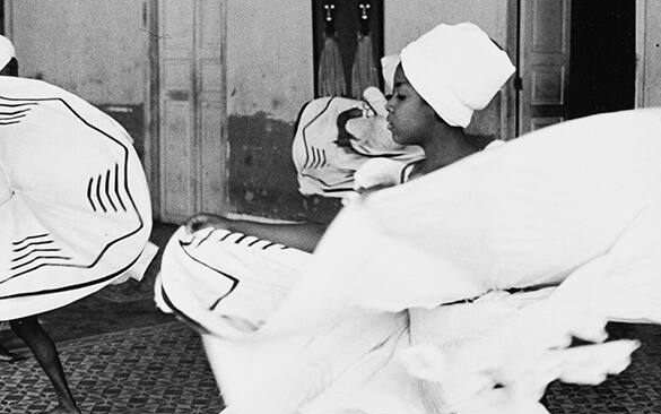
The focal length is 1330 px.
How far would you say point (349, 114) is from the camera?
810 centimetres

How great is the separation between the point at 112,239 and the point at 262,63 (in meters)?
5.11

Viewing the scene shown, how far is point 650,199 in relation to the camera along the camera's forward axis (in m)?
3.10

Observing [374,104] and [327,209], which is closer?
[374,104]

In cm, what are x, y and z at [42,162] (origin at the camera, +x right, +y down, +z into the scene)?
(-114, -18, 526)

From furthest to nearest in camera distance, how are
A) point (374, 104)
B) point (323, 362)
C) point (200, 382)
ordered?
point (374, 104) > point (200, 382) > point (323, 362)

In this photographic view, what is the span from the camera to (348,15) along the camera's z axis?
366 inches

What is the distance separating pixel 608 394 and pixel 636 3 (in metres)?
3.18

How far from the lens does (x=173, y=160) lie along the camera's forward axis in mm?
10819

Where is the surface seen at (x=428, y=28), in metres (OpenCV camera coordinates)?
(0.66, -1.19, 8.90)

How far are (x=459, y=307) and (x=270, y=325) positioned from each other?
1.56 ft

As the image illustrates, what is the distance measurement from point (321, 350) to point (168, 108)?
7.74 metres

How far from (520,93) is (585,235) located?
18.6 feet

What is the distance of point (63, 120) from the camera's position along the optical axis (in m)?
5.43

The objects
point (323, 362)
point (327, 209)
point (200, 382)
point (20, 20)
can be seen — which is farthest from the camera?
point (20, 20)

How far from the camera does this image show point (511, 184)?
3033mm

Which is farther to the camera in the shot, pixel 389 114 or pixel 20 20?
pixel 20 20

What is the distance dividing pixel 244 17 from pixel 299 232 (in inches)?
269

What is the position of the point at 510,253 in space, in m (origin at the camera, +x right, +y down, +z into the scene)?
(0.42, 0.11, 3.11)

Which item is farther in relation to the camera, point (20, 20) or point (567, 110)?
point (20, 20)

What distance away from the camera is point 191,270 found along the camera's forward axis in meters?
3.36

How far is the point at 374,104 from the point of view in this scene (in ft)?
26.0

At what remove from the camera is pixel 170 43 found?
10.6 meters
